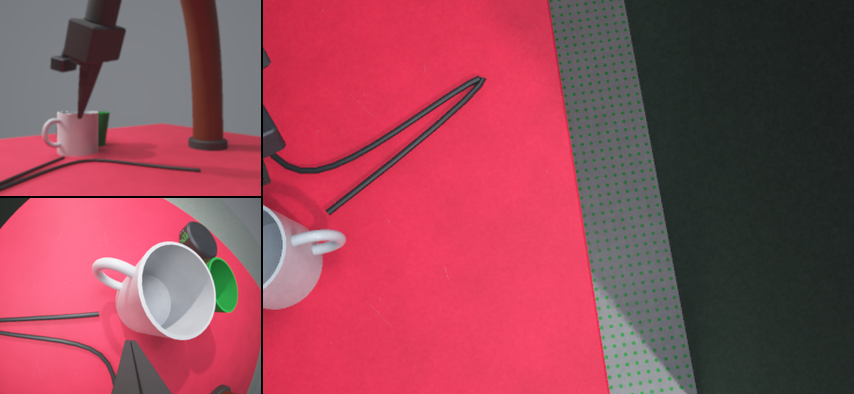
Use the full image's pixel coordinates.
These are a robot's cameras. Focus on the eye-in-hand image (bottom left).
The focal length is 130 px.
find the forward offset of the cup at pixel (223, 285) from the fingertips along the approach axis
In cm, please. 6.6
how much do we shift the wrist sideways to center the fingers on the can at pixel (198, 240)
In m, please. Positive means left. -0.135
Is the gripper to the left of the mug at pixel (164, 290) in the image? yes
